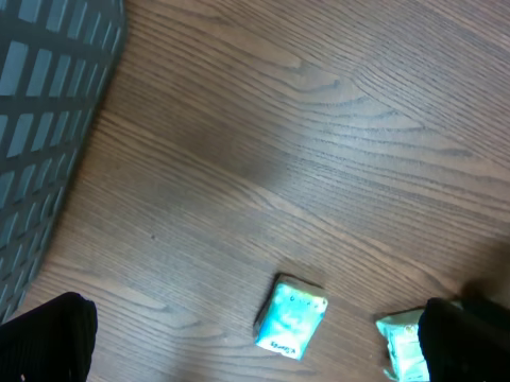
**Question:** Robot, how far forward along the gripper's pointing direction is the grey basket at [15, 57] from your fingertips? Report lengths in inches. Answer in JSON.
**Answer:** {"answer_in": 3.9}

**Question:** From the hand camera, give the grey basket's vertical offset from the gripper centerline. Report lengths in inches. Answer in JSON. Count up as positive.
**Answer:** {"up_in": 2.3}

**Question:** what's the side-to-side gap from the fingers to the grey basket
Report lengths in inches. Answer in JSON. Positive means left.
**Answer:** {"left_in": 4.4}

